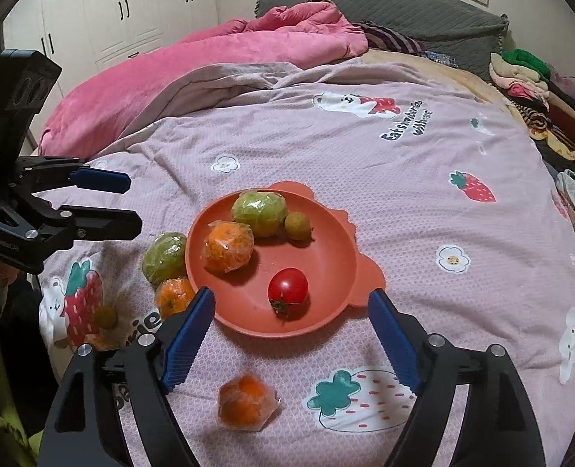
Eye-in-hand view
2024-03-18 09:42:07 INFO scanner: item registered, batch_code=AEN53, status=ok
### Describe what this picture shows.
Wrapped green and orange fruits and a small red tomato are in and around a reddish-brown dish on a strawberry-print quilt, with gripper jaws at the edges.

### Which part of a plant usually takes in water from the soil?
The roots

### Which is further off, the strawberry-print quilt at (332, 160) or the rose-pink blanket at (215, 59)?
The rose-pink blanket

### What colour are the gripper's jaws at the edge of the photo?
The gripper's jaws are black.

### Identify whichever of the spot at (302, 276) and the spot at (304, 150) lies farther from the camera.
The spot at (304, 150)

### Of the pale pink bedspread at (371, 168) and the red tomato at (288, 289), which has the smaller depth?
The red tomato

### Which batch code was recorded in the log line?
The batch code recorded was AEN53.

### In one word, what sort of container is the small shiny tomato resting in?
Bowl

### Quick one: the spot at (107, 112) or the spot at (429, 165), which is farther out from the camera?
The spot at (107, 112)

